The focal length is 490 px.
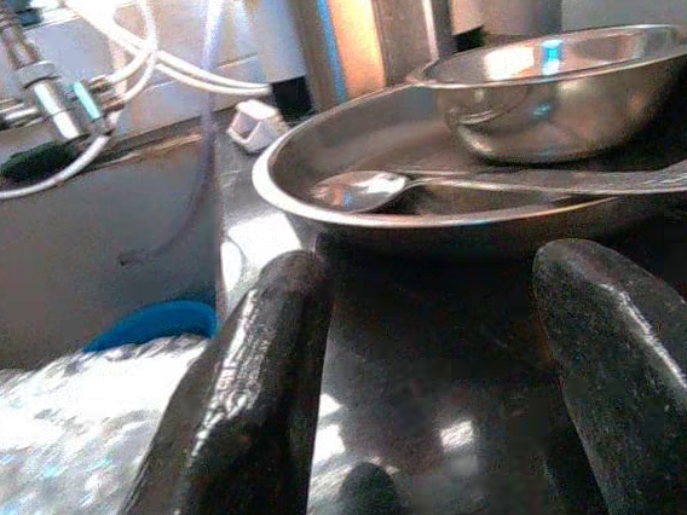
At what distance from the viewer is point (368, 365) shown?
13.1cm

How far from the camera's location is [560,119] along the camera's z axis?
18.0cm

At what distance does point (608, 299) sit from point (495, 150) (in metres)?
0.150

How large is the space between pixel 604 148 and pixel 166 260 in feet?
1.497

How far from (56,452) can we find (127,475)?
0.019 meters

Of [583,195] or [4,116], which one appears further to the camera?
[4,116]

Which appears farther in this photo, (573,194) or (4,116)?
(4,116)

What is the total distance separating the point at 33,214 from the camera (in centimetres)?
48.1

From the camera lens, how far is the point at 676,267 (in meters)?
0.132

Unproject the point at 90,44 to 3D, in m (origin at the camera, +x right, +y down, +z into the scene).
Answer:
(-0.249, -0.210, 0.480)

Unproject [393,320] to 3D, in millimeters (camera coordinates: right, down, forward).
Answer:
(15, 19, 145)

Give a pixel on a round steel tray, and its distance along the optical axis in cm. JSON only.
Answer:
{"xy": [367, 154], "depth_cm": 25.5}

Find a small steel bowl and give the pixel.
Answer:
[548, 81]

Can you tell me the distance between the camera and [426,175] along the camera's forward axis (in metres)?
0.204

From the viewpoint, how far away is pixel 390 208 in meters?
0.195

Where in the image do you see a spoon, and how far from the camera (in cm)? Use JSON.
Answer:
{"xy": [354, 190], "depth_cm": 21.3}

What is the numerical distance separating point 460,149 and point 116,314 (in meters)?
0.450

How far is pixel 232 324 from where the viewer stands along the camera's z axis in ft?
0.226

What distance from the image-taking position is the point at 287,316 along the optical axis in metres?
0.070

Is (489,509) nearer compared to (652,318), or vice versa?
(652,318)
